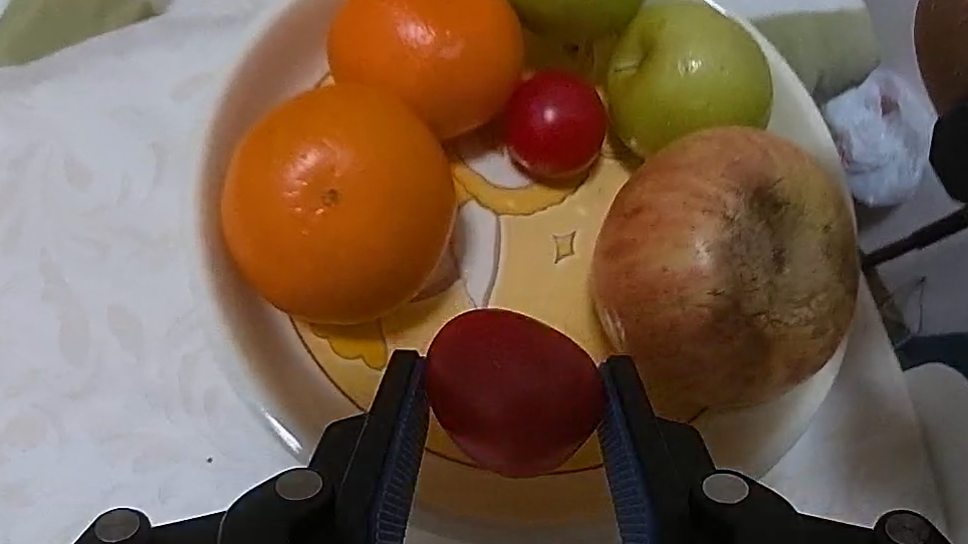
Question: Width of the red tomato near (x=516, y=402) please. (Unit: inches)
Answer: 1.3 in

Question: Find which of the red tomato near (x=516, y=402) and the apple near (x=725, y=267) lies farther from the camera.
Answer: the apple

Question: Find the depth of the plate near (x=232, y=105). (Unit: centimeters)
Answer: 16.2 cm

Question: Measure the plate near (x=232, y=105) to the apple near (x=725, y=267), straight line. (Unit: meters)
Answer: 0.137 m

